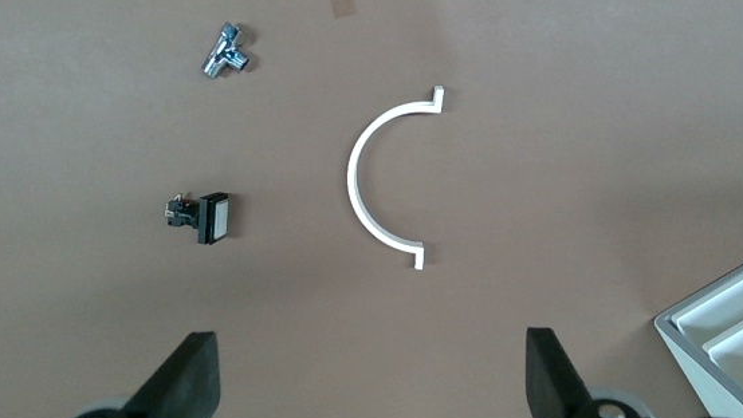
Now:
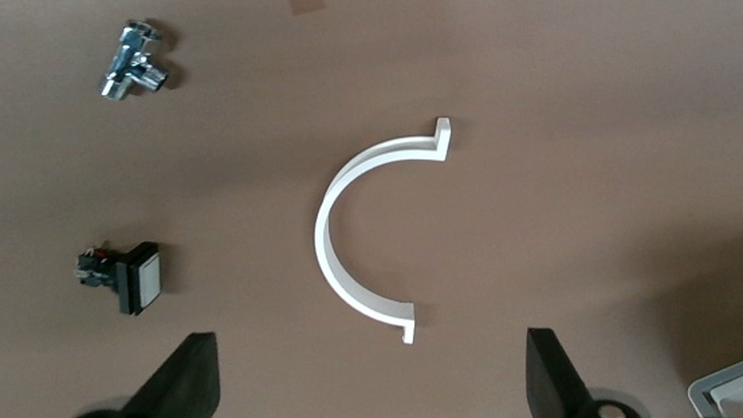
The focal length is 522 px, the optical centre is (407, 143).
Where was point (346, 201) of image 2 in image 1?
[370, 155]
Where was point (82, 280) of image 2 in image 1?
[169, 220]
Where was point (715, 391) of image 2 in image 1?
[677, 319]
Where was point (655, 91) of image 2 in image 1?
[586, 64]
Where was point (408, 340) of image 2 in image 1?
[419, 267]
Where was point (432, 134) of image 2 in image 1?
[431, 99]
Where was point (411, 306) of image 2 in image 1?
[420, 244]
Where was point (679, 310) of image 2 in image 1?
[634, 243]
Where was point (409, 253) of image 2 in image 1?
[418, 197]
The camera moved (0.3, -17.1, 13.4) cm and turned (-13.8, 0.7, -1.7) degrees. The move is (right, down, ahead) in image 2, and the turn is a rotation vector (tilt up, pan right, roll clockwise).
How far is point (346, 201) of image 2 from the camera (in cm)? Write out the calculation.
Same point in image 1: (370, 155)
Lens distortion: small
Without the rotation = (370, 155) rotated by (13.8, -0.7, 1.7) degrees = (364, 26)
Disparity in y = 26 - 201 = -175 px
Pixels from centre = 26 - 143 = -117 px
Depth = (focal length * move down - pixels from centre * move ahead) / disparity = (522 * (-17.1) - (-117) * 13.4) / (-175) = (-8926.2 - (-1567.8)) / (-175) = -7358.4 / (-175) = 42.0 cm
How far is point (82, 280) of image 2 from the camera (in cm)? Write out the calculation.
Same point in image 1: (169, 220)
Lens distortion: small
Without the rotation = (169, 220) rotated by (13.8, -0.7, 1.7) degrees = (162, 86)
Disparity in y = 86 - 280 = -194 px
Pixels from centre = 86 - 143 = -57 px
Depth = (focal length * move down - pixels from centre * move ahead) / disparity = (522 * (-17.1) - (-57) * 13.4) / (-194) = (-8926.2 - (-763.8)) / (-194) = -8162.4 / (-194) = 42.1 cm
